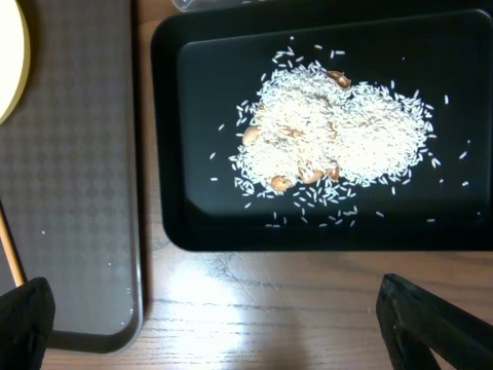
For the fingers to point straight at the black tray at (459, 41), how much horizontal and vertical travel is needed?
Right 0.191 m, then up 0.065 m

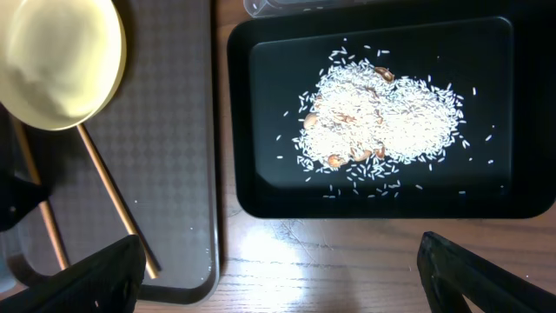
For the fingers to point straight at the black tray at (473, 43), how much horizontal and vertical travel is needed?
Right 0.182 m, then up 0.058 m

